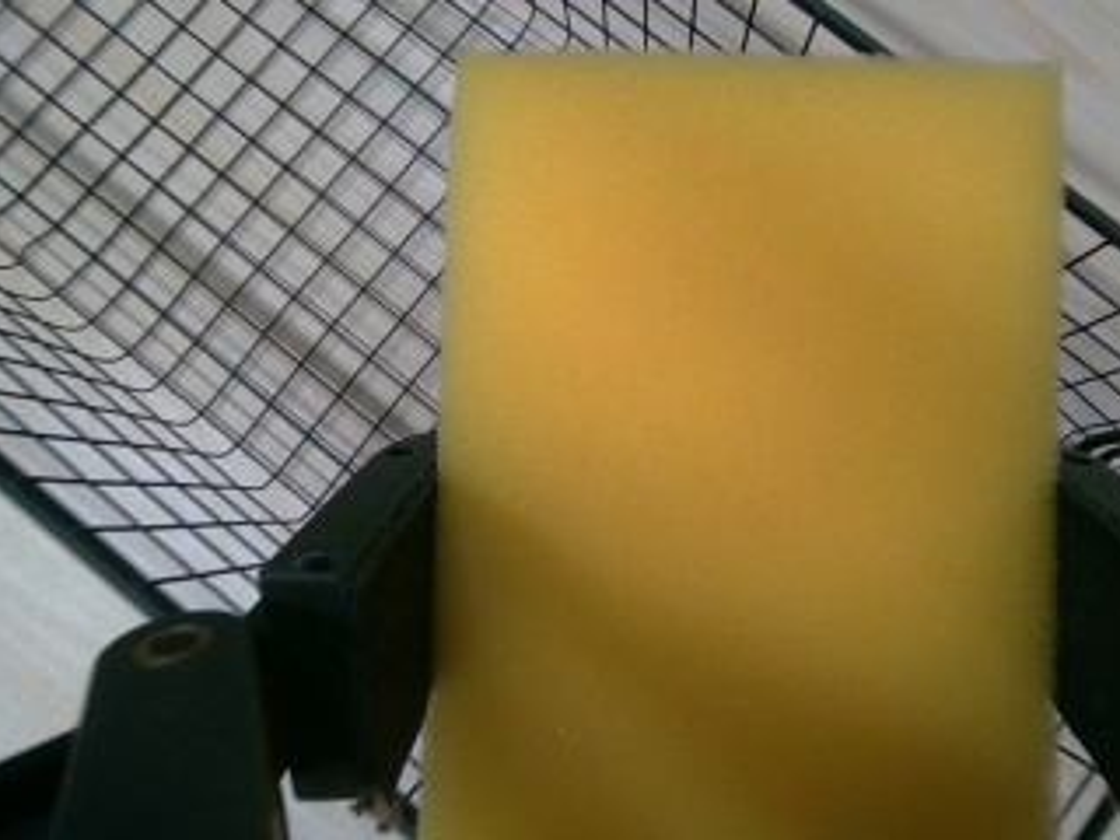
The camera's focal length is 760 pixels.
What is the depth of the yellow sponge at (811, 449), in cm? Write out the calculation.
Physical size ≈ 6.6 cm
Opposite edges: (444, 445), (1056, 453)
Apparent size = sqrt((1056 - 444)^2 + (453 - 445)^2) = 612 px
Distance = focal length * physical size / apparent size = 760 * 6.6 / 612 = 8.2 cm
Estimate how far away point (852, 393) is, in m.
0.081
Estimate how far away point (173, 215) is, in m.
0.204
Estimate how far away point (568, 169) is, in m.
0.080
